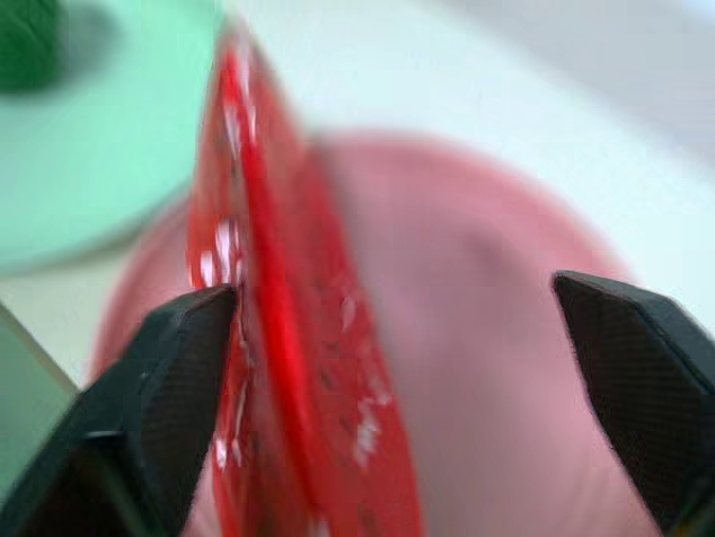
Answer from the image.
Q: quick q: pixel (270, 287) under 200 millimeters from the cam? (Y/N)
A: Y
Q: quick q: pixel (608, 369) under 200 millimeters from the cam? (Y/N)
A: Y
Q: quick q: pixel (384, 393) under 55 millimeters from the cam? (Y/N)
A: N
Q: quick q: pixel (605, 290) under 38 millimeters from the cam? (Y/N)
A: N
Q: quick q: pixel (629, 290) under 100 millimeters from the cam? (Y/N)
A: Y
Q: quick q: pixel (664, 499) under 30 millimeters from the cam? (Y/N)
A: N
